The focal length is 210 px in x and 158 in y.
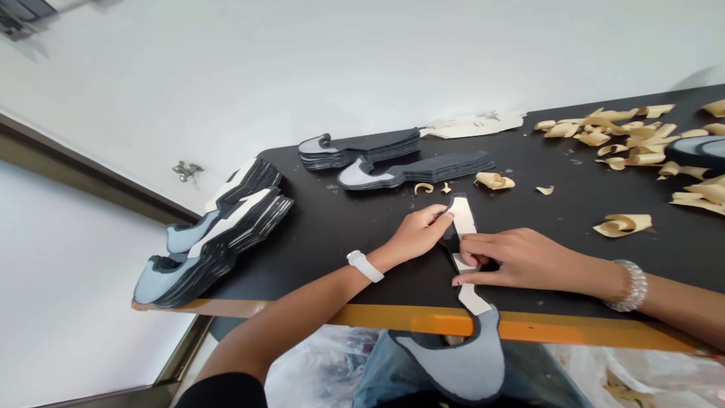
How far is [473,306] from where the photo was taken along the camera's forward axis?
0.755 feet

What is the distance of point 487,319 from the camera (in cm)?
22.0

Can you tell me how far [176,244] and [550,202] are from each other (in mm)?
625

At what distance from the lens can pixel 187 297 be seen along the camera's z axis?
0.329 metres

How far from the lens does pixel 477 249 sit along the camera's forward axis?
241 mm

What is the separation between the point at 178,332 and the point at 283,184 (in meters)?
1.599

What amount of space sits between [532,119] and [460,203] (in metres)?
0.418

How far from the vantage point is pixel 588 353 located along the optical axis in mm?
570

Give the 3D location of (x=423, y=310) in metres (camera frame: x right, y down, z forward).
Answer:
(0.073, 0.167, 0.243)

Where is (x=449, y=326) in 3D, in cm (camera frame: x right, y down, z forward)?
(9.7, 18.0, 22.6)

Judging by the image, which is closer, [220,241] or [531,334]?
[531,334]

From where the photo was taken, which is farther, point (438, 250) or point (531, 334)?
point (438, 250)

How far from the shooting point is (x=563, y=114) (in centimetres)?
49.4

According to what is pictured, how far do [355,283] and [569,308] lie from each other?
230 mm

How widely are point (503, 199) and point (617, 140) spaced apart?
31.2 cm

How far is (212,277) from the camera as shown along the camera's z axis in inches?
13.72

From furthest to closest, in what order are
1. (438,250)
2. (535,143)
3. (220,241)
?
1. (535,143)
2. (220,241)
3. (438,250)

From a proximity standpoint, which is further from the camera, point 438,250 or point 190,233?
point 190,233

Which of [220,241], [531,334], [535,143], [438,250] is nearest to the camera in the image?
[531,334]

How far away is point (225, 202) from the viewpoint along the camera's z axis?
0.408 m

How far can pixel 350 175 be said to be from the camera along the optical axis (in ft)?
1.425

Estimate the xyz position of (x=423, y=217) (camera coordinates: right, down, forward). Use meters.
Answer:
(0.081, 0.025, 0.277)

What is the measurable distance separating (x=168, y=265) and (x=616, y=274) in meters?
0.602
